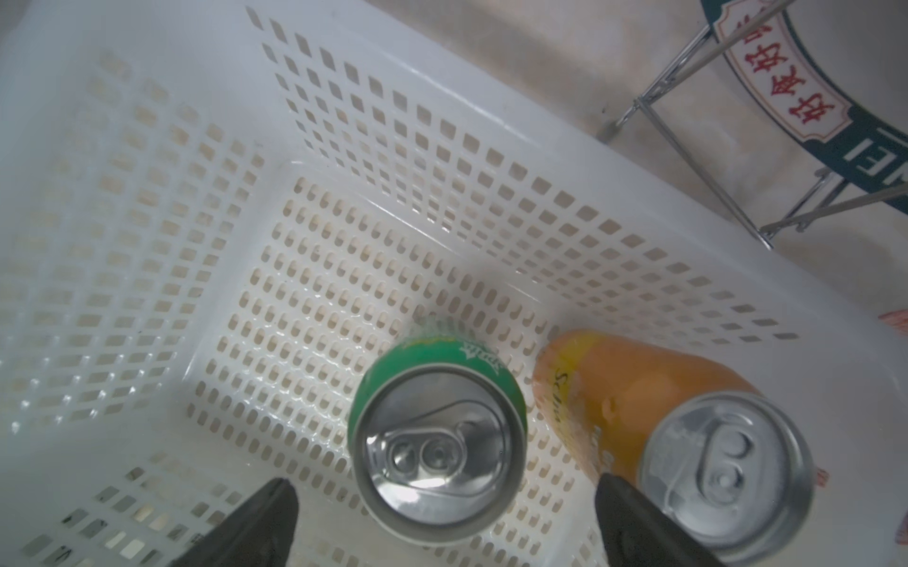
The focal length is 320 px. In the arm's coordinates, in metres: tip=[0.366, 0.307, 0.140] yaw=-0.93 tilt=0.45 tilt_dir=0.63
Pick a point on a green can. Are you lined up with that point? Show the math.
Green can: at (436, 440)
Where the gripper would land: (450, 463)
Error right in the image ≈ -0.004 m
Error up in the image ≈ 0.008 m
Image right, in the arm's axes = (cos(yaw), sin(yaw)) = (cos(-0.93), sin(-0.93)) = (0.598, -0.802)
Image up, in the arm's axes = (-sin(yaw), cos(yaw)) = (0.802, 0.598)
Move = error right × image right + error up × image up = -0.004 × (0.598, -0.802) + 0.008 × (0.802, 0.598) = (0.004, 0.008) m
Goal = tip + move = (0.366, 0.307) + (0.004, 0.008) = (0.370, 0.315) m
Distance to move = √(0.004² + 0.008²) = 0.009 m
Lined up (within 0.02 m)? 0.009 < 0.02, so yes
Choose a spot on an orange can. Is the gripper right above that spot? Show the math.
Orange can: at (610, 384)
Where the gripper would land: (450, 463)
Error right in the image ≈ 0.067 m
Error up in the image ≈ 0.018 m
Image right, in the arm's axes = (cos(yaw), sin(yaw)) = (cos(-0.93), sin(-0.93)) = (0.598, -0.802)
Image up, in the arm's axes = (-sin(yaw), cos(yaw)) = (0.802, 0.598)
Move = error right × image right + error up × image up = 0.067 × (0.598, -0.802) + 0.018 × (0.802, 0.598) = (0.055, -0.043) m
Goal = tip + move = (0.366, 0.307) + (0.055, -0.043) = (0.421, 0.264) m
Distance to move = √(0.055² + (-0.043)²) = 0.070 m
Lined up (within 0.02 m)? 0.070 ≥ 0.02, so no
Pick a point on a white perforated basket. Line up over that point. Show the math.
White perforated basket: at (279, 184)
Where the gripper would land: (450, 463)
Error right in the image ≈ -0.109 m
Error up in the image ≈ 0.117 m
Image right, in the arm's axes = (cos(yaw), sin(yaw)) = (cos(-0.93), sin(-0.93)) = (0.598, -0.802)
Image up, in the arm's axes = (-sin(yaw), cos(yaw)) = (0.802, 0.598)
Move = error right × image right + error up × image up = -0.109 × (0.598, -0.802) + 0.117 × (0.802, 0.598) = (0.029, 0.157) m
Goal = tip + move = (0.366, 0.307) + (0.029, 0.157) = (0.395, 0.464) m
Distance to move = √(0.029² + 0.157²) = 0.160 m
Already lined up (within 0.02 m)? 0.160 ≥ 0.02, so no
